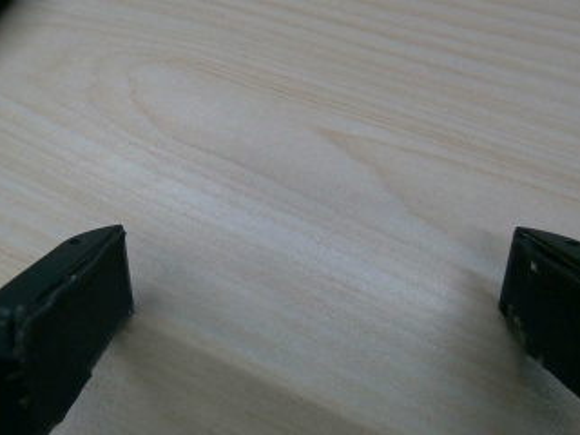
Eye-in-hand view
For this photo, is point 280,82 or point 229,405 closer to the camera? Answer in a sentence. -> That would be point 229,405.
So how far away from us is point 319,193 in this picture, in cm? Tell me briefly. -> Depth: 11.4 centimeters.
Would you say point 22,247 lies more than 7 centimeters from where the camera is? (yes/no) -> yes
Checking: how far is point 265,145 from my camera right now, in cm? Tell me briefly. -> Approximately 12.1 centimeters.
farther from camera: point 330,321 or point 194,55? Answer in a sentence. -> Point 194,55 is farther.
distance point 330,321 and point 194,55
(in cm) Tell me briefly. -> Roughly 10.2 centimeters in a straight line.
